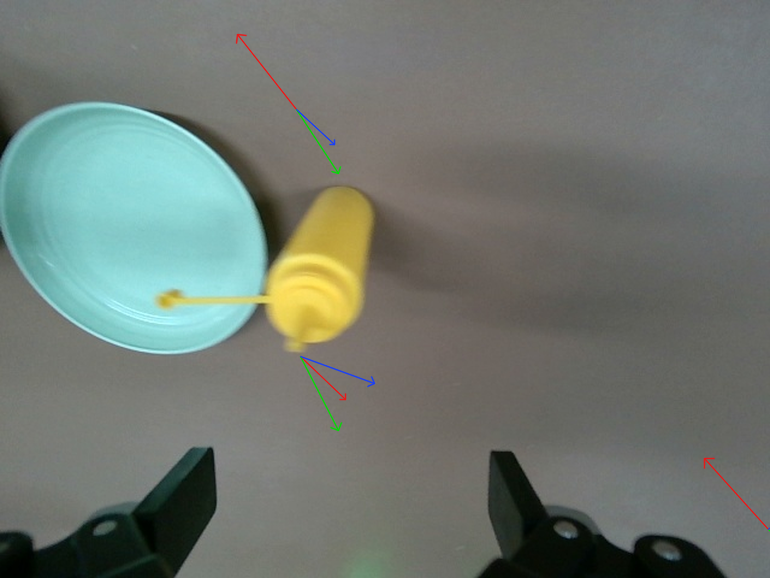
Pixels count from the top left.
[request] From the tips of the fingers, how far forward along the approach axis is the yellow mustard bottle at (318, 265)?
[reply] 0.072 meters
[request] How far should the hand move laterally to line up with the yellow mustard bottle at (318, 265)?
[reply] left by 0.023 meters
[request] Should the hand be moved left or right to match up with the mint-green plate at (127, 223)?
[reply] left
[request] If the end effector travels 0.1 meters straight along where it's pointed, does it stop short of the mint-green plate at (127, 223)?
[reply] yes
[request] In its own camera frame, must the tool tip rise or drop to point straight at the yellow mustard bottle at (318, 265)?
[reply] up
